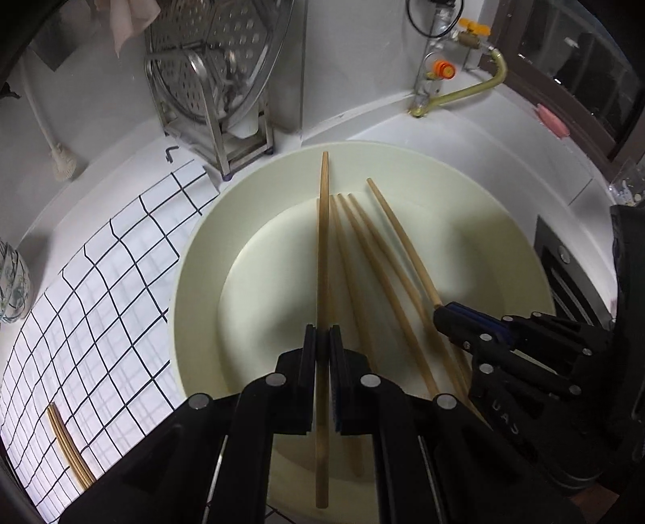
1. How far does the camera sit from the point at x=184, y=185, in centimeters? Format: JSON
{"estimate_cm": 22.5}
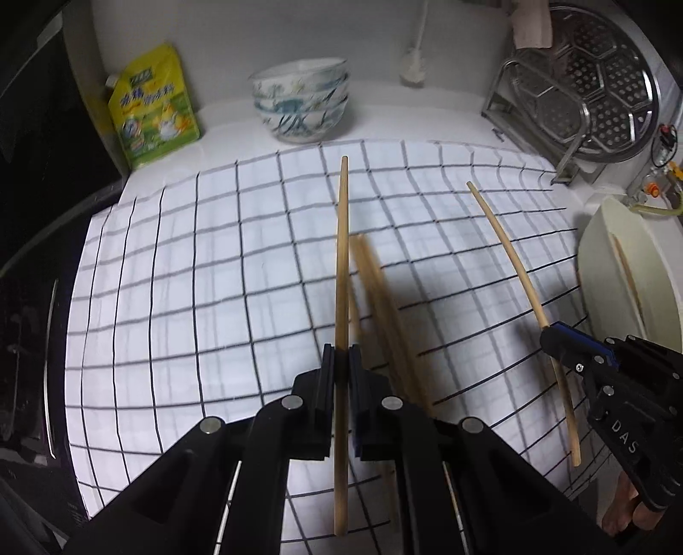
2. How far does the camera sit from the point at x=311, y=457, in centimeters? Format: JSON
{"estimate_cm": 6.8}
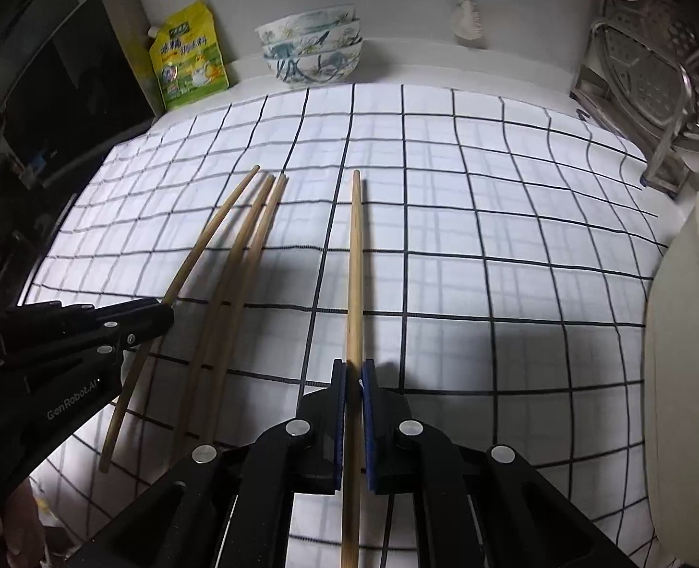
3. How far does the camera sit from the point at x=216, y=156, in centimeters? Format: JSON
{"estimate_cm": 24.2}
